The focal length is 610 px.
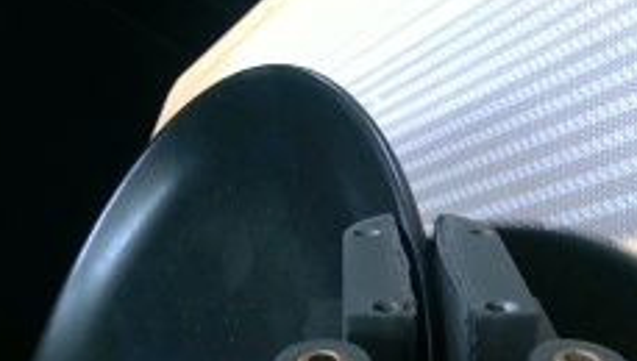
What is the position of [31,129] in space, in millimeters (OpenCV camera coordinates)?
(-560, -98, 1246)

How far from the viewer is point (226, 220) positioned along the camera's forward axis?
18.7cm

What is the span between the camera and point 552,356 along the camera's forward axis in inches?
2.61

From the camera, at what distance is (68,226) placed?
1260 millimetres

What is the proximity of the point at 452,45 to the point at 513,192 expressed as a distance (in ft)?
0.357

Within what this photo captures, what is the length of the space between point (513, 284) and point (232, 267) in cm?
11.7

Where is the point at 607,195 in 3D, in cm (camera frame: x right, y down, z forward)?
(9.4, 0.5, 18.9)

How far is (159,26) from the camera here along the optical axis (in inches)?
56.43

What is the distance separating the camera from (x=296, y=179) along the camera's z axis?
0.163 m

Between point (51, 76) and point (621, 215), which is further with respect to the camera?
point (51, 76)

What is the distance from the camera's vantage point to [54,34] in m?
1.294

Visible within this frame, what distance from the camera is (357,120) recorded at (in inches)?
5.18

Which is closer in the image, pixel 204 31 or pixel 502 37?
pixel 502 37

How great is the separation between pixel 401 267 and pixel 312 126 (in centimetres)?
7.6

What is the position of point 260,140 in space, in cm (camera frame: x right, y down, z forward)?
(-1.6, -1.1, 17.6)

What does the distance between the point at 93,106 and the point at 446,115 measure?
1174mm

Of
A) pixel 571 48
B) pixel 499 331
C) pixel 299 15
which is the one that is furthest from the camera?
pixel 299 15

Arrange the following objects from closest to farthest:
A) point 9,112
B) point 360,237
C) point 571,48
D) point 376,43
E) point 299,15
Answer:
point 360,237 < point 571,48 < point 376,43 < point 299,15 < point 9,112

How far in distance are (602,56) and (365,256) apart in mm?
173

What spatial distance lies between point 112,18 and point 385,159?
4.524 ft

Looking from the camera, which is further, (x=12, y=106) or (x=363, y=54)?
(x=12, y=106)

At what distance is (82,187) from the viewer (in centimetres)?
128.7

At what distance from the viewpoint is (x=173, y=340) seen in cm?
19.2
